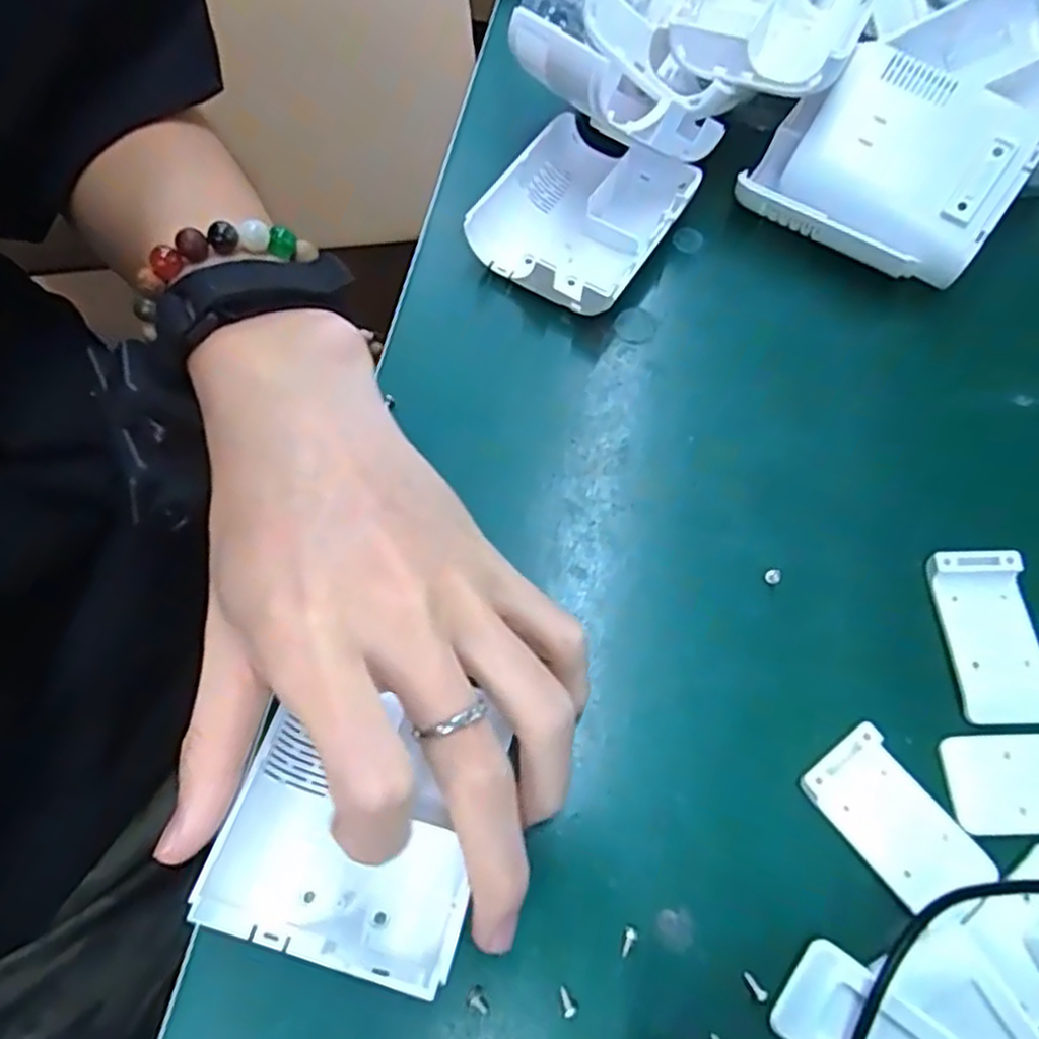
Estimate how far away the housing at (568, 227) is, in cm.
30.0
